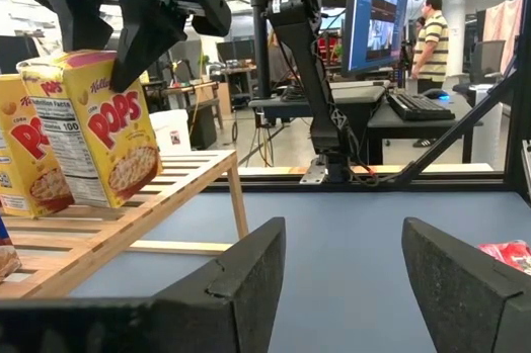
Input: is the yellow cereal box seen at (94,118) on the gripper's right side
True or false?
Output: false
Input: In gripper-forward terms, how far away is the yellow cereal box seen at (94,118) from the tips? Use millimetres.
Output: 164
